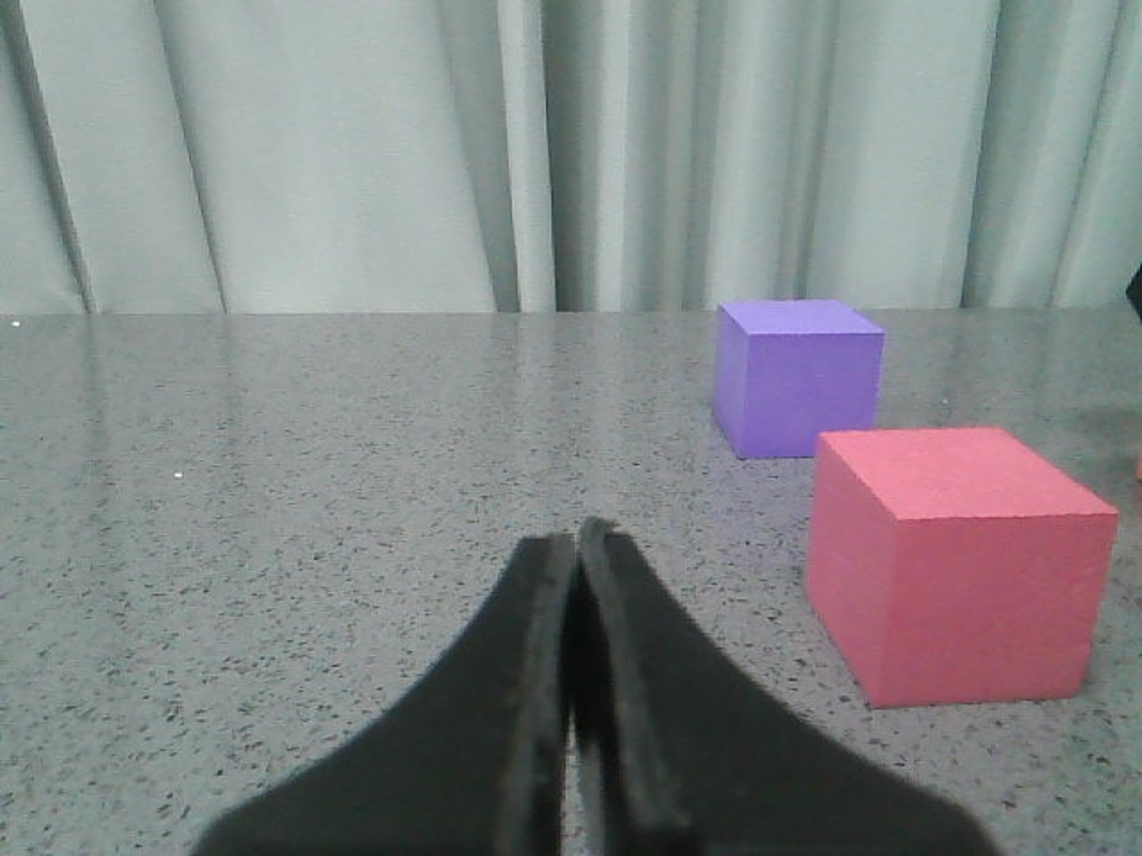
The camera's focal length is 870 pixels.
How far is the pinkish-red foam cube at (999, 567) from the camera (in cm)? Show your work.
True span ≈ 8.5 cm
Endpoints: (807, 567), (1107, 567)
Span in the image = 1107 − 807 = 300 px
Depth = focal length × true span / span in the image = 870 × 8.5 / 300 = 24.6 cm
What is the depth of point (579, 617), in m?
0.108
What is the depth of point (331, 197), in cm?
62.5
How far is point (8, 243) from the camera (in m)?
0.618
